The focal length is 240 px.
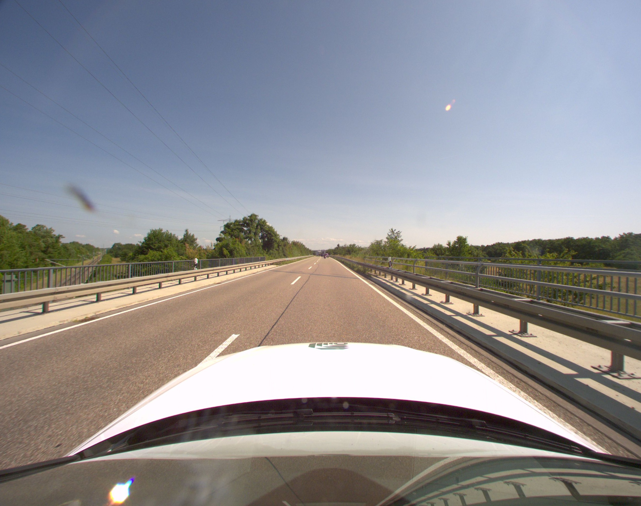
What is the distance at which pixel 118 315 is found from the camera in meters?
6.15

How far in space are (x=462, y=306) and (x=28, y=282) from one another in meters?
11.4

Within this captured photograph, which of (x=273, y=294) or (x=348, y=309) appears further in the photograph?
(x=273, y=294)

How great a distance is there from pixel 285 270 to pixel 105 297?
1538 cm

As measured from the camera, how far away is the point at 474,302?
5.04 m

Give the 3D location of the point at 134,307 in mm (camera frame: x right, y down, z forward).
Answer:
(-5684, 1659, 7171)

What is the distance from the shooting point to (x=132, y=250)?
61.7 metres

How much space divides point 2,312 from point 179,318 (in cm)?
426

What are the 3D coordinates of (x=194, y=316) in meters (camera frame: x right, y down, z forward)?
(-3.21, 1.57, 5.88)

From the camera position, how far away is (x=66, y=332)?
4816 millimetres

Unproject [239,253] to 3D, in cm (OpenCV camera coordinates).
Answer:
(-1038, 25, 2905)

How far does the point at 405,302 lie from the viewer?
7.26 metres

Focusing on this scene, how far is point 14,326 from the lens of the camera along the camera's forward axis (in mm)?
4984

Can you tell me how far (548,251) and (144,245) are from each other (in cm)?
7796

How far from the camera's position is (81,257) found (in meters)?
46.4

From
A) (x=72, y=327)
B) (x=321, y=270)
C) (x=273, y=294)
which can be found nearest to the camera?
(x=72, y=327)

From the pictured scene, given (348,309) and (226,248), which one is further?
(226,248)

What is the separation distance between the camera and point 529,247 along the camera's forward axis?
12.6m

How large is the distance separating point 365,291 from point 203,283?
849 centimetres

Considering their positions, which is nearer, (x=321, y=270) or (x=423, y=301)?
(x=423, y=301)

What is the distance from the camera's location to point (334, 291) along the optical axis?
9716 mm

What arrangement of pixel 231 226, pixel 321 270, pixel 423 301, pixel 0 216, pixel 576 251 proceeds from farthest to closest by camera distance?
1. pixel 0 216
2. pixel 231 226
3. pixel 321 270
4. pixel 576 251
5. pixel 423 301

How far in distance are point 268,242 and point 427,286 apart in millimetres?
40309
